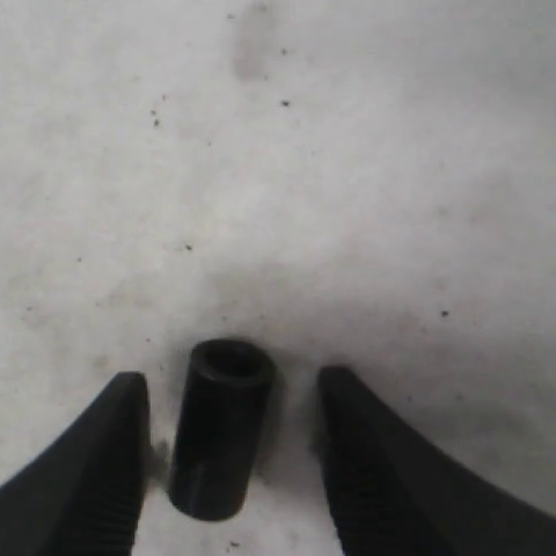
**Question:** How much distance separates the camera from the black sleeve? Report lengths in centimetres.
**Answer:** 11.7

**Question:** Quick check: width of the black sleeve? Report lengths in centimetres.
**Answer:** 1.8

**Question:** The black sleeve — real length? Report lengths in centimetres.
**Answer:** 3.9

